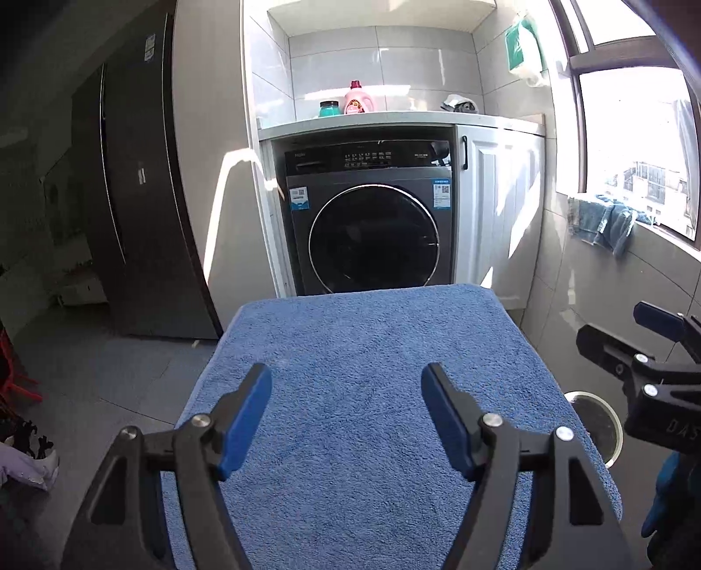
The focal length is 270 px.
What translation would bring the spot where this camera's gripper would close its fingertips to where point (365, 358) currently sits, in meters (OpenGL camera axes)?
(0.030, -0.069, -0.300)

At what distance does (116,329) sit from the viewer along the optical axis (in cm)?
144.1

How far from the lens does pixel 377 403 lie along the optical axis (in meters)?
0.346

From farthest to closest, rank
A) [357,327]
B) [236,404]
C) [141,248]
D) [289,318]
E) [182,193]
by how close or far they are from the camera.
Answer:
[141,248] → [182,193] → [289,318] → [357,327] → [236,404]

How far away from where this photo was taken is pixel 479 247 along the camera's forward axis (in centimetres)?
97.3

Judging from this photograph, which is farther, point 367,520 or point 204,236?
point 204,236

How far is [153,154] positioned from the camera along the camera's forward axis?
0.810 meters

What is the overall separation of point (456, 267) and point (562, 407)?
81.4 cm

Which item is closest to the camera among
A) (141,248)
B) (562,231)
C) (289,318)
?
(289,318)

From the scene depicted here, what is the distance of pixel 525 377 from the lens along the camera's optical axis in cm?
33.5

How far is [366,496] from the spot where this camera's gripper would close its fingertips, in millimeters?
205

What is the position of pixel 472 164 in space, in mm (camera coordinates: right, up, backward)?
(457, 477, -820)

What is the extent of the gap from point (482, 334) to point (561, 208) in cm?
74.9

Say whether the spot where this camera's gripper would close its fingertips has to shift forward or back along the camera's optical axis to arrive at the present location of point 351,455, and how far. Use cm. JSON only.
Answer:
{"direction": "forward", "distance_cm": 14.7}

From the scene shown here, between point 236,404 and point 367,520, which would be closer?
point 236,404

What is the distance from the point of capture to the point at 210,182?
82.8 centimetres

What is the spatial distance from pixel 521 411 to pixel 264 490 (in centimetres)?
34.3

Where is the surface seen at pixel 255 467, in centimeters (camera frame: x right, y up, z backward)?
(-11.1, -20.7, -26.3)

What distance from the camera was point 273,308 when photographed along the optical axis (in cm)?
59.9

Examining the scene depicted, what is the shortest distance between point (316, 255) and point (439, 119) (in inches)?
26.93

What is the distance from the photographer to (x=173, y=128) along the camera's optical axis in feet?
2.473

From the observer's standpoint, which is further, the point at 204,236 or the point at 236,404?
the point at 204,236

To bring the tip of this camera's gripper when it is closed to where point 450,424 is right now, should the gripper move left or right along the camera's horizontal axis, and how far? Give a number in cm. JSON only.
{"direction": "right", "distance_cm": 3.5}

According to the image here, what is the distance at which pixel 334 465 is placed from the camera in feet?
0.877

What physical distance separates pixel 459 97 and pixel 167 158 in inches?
55.90

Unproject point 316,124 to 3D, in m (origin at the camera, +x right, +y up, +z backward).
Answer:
(-0.108, 0.595, -0.798)

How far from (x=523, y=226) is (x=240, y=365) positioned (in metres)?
1.103
